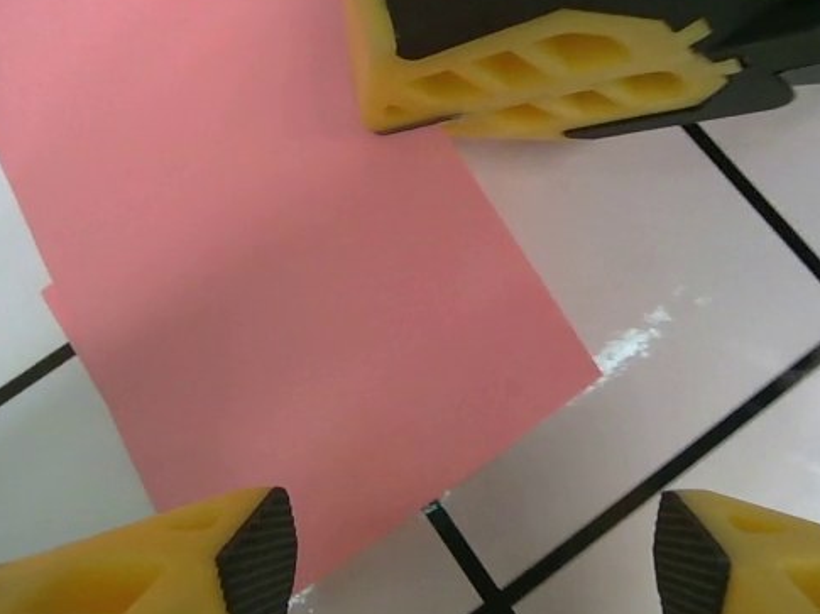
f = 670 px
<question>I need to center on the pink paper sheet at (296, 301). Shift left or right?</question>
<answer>left</answer>
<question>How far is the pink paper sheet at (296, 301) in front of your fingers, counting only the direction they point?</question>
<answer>about 0.064m</answer>
